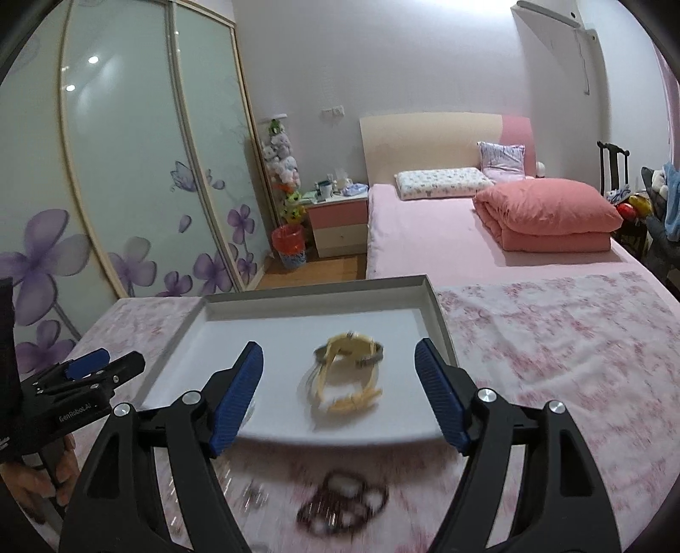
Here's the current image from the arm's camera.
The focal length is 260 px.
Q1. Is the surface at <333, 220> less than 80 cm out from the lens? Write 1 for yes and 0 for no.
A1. 0

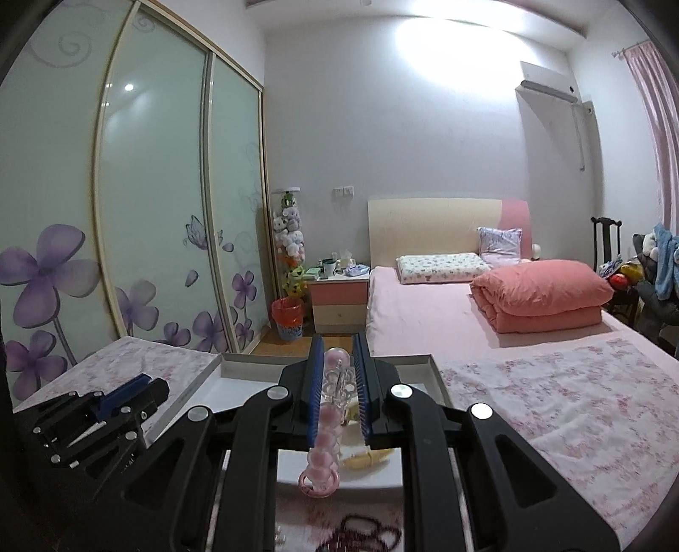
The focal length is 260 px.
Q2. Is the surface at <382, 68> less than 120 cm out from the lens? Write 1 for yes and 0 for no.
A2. 0

